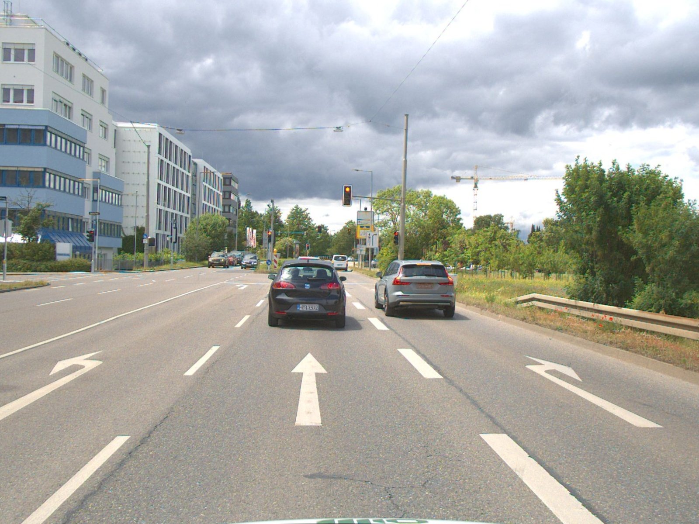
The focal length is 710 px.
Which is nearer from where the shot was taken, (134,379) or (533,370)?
(134,379)

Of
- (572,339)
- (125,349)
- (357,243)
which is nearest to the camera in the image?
(125,349)

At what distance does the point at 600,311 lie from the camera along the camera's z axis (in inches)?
566

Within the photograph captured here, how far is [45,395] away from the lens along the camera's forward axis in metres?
7.69

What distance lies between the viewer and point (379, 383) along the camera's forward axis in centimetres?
880

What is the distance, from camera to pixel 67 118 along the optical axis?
2804 inches

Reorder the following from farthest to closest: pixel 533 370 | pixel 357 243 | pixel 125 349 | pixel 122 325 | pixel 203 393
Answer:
1. pixel 357 243
2. pixel 122 325
3. pixel 125 349
4. pixel 533 370
5. pixel 203 393

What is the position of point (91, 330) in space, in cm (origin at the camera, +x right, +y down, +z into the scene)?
(-520, 132, 1413)

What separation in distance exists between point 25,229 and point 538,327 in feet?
164

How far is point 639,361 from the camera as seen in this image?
35.2 ft

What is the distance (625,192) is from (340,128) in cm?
2800

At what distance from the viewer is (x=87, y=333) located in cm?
1375

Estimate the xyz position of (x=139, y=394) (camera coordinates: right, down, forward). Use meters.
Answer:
(-2.34, 1.41, 7.82)

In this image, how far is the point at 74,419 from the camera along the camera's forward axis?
6556 millimetres

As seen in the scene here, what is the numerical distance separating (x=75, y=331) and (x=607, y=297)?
36.3 feet

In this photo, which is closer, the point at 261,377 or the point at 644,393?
the point at 644,393

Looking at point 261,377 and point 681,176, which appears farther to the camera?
point 681,176

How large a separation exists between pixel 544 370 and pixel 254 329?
22.3ft

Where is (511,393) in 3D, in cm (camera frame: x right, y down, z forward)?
(186, 144, 816)

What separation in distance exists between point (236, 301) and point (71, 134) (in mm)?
53892

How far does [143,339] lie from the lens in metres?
12.8

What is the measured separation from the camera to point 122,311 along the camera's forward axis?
18.8 metres

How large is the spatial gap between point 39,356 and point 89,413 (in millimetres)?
4259
